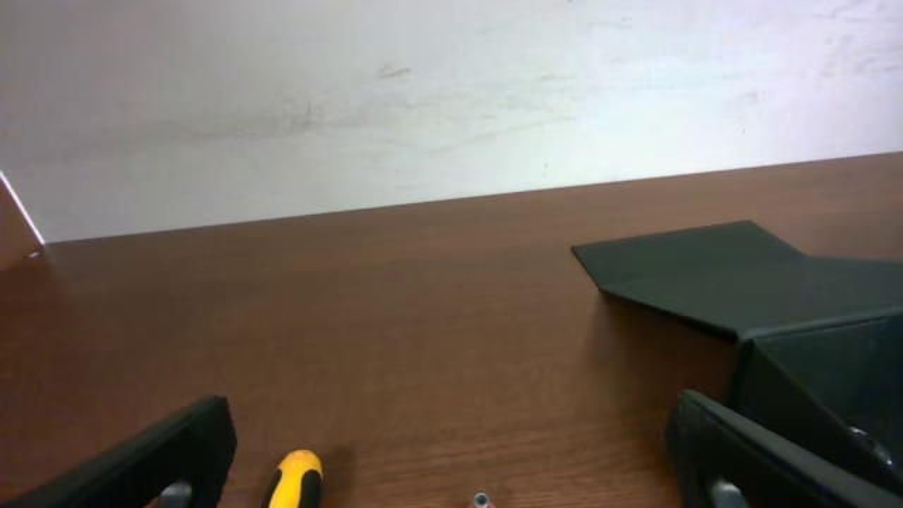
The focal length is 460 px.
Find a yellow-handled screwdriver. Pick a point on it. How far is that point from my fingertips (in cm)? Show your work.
Where the fingertips would meet: at (448, 417), depth: about 9.5 cm
Yellow-handled screwdriver: at (297, 486), depth: about 23.7 cm
Ahead = object depth - fingertip depth = 23.7 - 9.5 = 14.2 cm
Right of the fingertips: about -8.1 cm
Down from the fingertips: about 8.7 cm
Total distance = sqrt(ahead^2 + right^2 + down^2) = sqrt(14.2^2 + (-8.1)^2 + 8.7^2) = 18.5 cm
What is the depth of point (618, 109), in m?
0.596
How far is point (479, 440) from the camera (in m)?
0.290
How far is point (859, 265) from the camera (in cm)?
37.2
